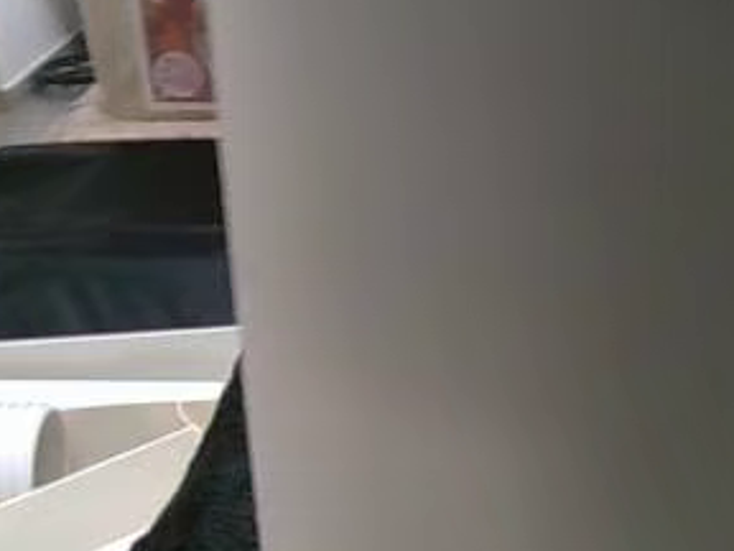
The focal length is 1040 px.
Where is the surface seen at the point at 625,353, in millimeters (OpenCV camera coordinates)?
(13, 4, 51)

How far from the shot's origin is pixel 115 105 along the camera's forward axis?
0.754 meters

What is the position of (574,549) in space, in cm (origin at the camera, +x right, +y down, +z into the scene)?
(1.2, 1.5, 5.7)

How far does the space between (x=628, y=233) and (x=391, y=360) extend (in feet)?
0.049

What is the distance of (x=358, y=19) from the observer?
50 mm

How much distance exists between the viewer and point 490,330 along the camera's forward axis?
0.174 feet

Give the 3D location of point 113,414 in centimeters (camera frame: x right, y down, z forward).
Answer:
(-9.5, 5.3, 39.5)

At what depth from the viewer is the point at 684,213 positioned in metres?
0.048

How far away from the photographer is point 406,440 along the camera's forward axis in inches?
2.28

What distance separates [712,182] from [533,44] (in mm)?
10

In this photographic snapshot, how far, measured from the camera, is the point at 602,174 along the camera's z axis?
48 millimetres

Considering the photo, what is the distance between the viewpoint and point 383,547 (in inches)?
2.44

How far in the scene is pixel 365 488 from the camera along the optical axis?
0.061 m

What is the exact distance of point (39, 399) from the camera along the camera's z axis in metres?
0.405

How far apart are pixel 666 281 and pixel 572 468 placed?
0.012 metres
